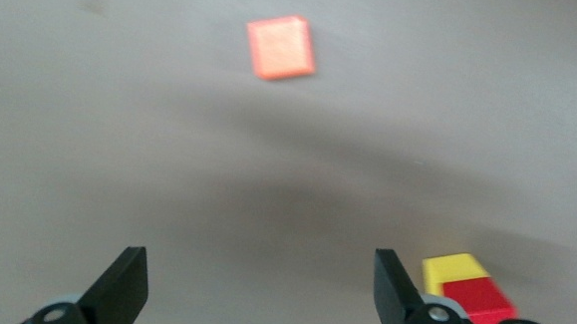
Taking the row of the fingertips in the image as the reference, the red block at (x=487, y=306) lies below it.
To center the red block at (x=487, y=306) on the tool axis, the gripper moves 19 cm right and 13 cm down.
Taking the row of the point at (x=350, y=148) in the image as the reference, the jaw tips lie below it.
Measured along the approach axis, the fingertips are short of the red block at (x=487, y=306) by 16 cm.
